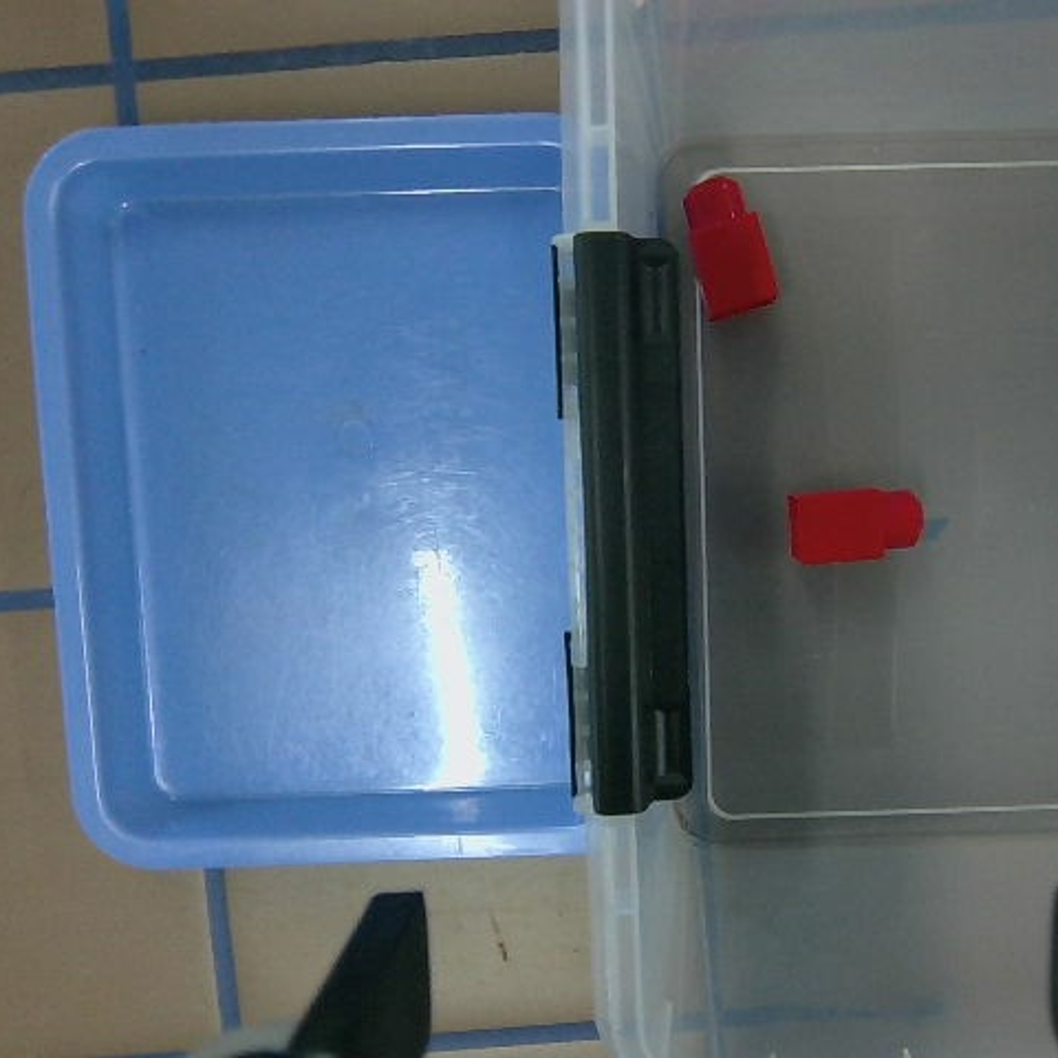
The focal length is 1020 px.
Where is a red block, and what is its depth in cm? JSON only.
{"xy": [854, 523], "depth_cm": 44.5}
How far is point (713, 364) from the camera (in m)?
0.474
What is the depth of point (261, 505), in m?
0.477
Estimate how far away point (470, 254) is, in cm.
46.9
